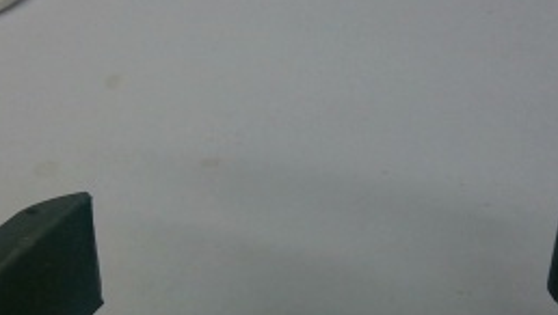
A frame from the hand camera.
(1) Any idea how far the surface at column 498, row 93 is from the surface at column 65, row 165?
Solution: The distance of the surface at column 498, row 93 from the surface at column 65, row 165 is about 15.4 cm.
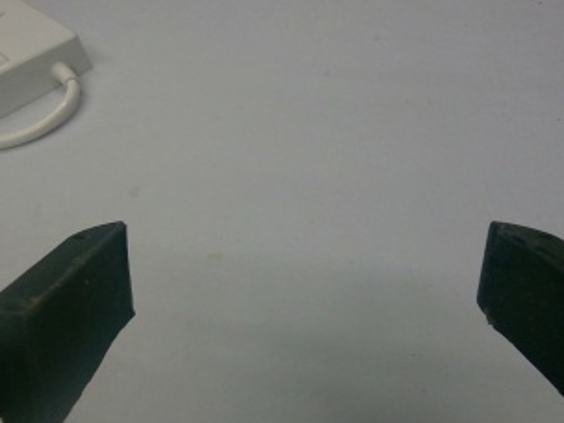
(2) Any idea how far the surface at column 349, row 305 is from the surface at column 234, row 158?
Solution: The distance of the surface at column 349, row 305 from the surface at column 234, row 158 is about 9.7 cm.
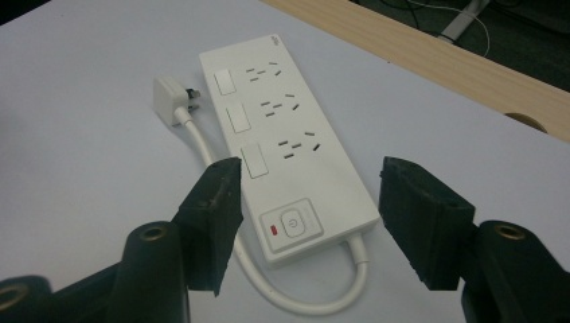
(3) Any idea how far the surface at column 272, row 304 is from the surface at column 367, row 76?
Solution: The distance of the surface at column 272, row 304 from the surface at column 367, row 76 is about 23.4 cm.
